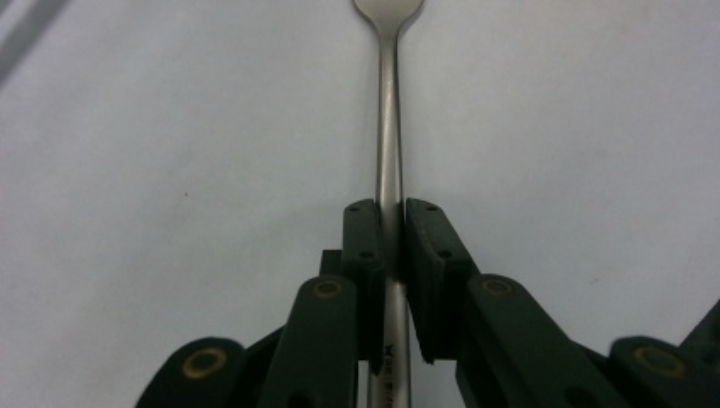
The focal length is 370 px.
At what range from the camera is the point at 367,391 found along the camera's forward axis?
0.09 metres

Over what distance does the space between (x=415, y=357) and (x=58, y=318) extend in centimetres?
11.2

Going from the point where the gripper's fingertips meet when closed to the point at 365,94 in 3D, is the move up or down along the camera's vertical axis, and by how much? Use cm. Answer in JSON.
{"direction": "up", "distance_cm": 4.2}

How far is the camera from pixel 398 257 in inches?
3.73

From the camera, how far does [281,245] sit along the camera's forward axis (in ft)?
0.38

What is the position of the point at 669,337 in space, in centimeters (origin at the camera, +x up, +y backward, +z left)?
(-4.4, -12.1, -10.3)

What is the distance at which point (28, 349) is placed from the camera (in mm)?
114

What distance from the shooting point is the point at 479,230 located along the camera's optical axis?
0.12 m

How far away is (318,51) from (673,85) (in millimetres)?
114

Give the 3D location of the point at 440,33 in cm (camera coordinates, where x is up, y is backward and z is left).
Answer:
(5.4, -11.5, -2.5)

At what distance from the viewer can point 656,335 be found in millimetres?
121

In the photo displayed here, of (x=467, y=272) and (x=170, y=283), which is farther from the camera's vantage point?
(x=170, y=283)

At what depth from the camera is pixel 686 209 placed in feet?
0.39

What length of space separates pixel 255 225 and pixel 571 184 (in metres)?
0.10

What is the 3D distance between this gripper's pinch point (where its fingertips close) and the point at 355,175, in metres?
0.02

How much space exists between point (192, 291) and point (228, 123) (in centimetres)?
5.4

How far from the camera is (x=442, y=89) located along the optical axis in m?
0.12

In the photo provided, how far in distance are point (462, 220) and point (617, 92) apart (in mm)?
65

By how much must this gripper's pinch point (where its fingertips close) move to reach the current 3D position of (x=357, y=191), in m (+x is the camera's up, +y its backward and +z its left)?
(0.012, -0.002, 0.010)

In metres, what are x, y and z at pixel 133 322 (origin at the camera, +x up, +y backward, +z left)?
(-0.037, -0.115, 0.071)

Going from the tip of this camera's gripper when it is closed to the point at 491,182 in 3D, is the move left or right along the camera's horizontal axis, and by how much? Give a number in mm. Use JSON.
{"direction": "right", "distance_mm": 32}

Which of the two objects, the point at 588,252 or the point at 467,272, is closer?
the point at 467,272

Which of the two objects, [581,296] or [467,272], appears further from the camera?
[581,296]

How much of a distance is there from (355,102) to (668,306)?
4.81 inches

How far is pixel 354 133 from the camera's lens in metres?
0.12
